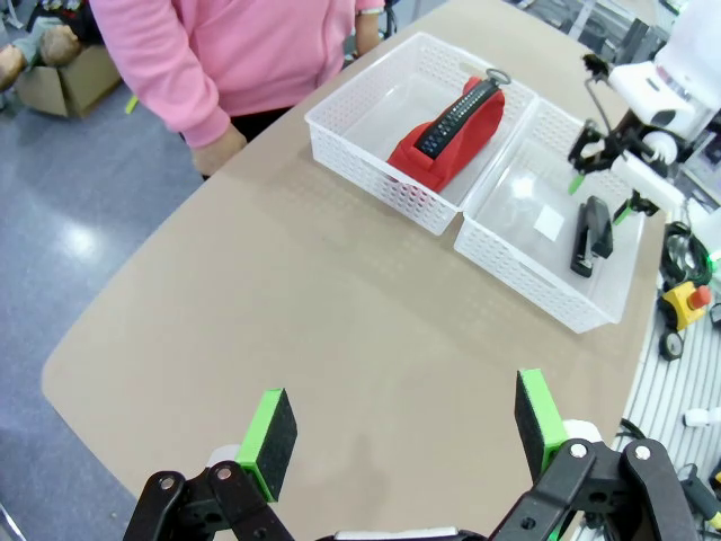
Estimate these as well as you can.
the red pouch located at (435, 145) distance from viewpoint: 43.2cm
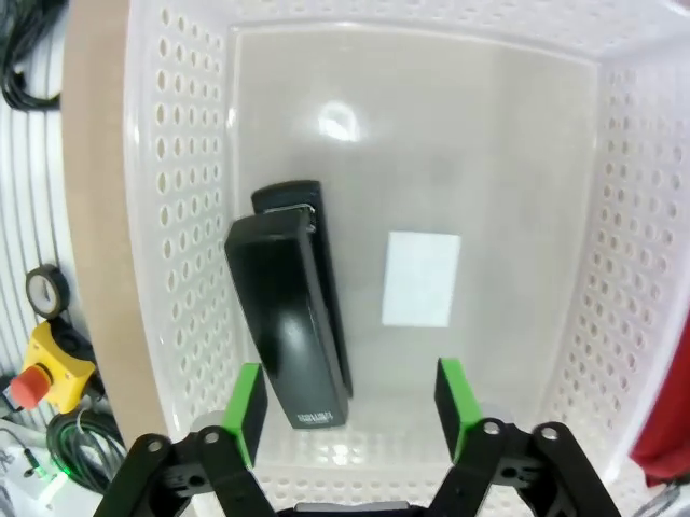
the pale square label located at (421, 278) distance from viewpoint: 19.5cm
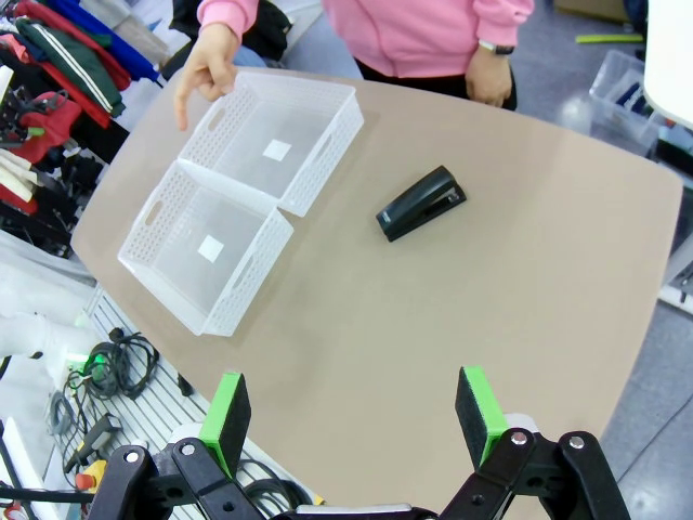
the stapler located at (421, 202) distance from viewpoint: 47.9cm
